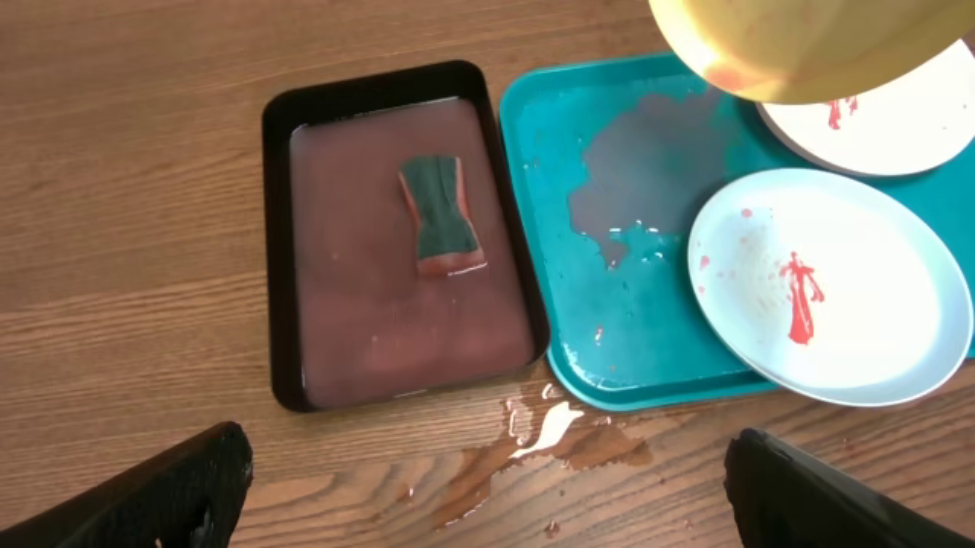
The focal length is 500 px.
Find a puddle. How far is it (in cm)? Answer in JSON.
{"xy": [550, 434], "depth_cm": 34.0}
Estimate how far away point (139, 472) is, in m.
0.072
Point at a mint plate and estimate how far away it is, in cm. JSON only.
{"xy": [831, 282], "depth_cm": 36.1}
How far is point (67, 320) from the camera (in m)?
0.383
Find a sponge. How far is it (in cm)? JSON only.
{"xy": [442, 221], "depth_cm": 37.3}
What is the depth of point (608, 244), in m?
0.390
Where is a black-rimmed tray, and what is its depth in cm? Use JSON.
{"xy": [282, 261], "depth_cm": 37.8}
